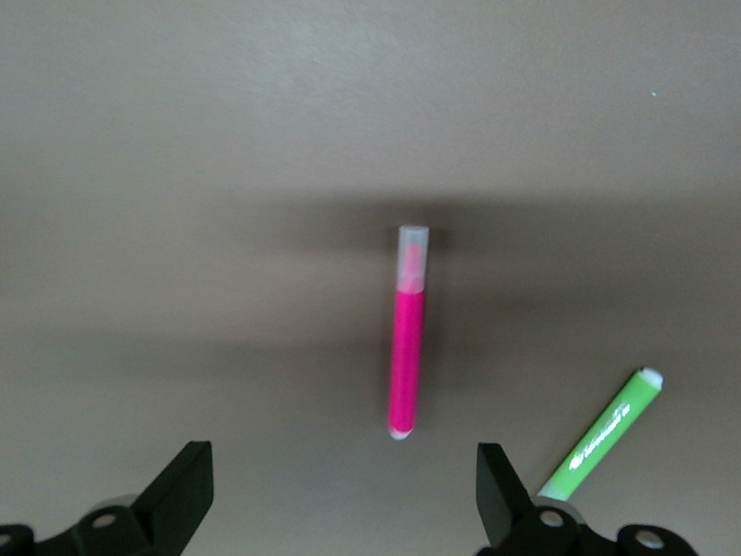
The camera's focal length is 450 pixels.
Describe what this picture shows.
A pink marker with a clear cap and a green pen-like object lie on a plain greyish surface, with two black gripper fingers at the bottom edge.
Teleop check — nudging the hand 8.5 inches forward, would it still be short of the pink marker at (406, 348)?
No.
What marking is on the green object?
It has white lettering and a small white logo printed along its side.
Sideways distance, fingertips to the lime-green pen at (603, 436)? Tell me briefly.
5.9 inches to the right.
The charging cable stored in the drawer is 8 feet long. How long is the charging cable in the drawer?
8 feet
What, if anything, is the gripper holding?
The gripper isn't holding anything.
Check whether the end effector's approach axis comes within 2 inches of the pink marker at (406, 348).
Yes.
